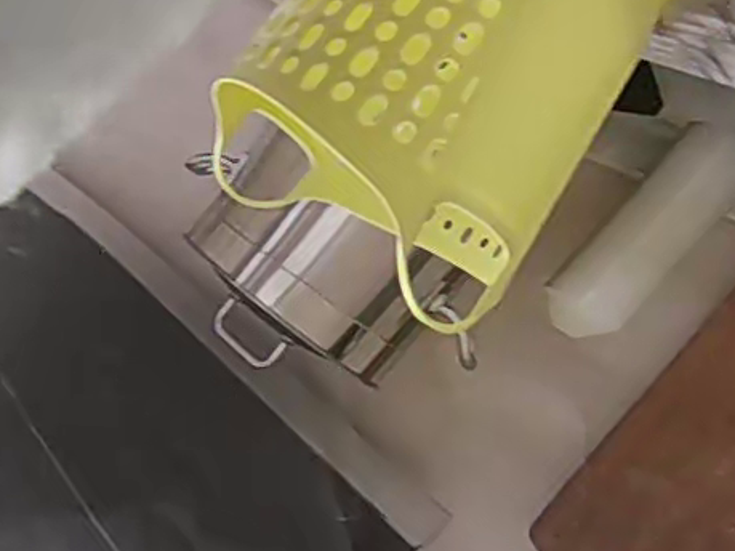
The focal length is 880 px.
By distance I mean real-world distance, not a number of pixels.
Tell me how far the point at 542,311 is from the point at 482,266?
122 mm

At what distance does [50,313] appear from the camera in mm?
828

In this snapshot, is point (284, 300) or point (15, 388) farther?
point (15, 388)

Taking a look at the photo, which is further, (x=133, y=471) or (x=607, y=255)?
(x=133, y=471)

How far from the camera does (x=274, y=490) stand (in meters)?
0.631

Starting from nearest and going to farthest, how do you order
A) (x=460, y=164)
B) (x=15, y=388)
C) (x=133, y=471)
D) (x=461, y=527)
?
1. (x=460, y=164)
2. (x=461, y=527)
3. (x=133, y=471)
4. (x=15, y=388)

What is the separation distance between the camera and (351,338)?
2.179 ft

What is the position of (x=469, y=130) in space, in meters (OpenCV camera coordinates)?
(0.048, -0.070, 0.459)

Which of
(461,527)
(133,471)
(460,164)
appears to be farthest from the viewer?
(133,471)

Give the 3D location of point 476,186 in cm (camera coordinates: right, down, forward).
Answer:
(5.3, -4.3, 46.9)

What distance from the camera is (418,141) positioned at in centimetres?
44.7

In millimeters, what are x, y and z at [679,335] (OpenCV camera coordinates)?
(186, 39, 559)

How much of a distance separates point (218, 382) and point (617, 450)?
313 mm

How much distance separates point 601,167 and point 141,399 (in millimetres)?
401

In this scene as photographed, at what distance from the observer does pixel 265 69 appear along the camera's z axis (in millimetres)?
447

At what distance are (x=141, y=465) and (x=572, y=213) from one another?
38.3cm

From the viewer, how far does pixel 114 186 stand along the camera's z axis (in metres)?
0.870

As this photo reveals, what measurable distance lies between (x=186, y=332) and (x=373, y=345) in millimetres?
182

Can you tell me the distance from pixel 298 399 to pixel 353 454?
67 mm

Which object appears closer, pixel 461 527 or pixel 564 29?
pixel 564 29

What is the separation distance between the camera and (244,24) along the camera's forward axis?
34.49 inches

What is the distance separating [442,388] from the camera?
0.612 m

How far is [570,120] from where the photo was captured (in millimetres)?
494
